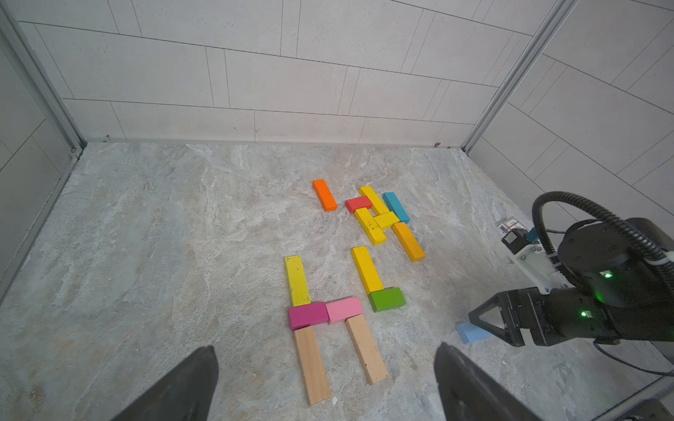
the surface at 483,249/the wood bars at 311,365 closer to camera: wood bars at 311,365
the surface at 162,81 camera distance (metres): 0.496
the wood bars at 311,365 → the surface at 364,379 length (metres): 0.078
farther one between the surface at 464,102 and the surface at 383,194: surface at 464,102
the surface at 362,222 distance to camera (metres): 0.507
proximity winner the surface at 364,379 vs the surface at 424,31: surface at 364,379
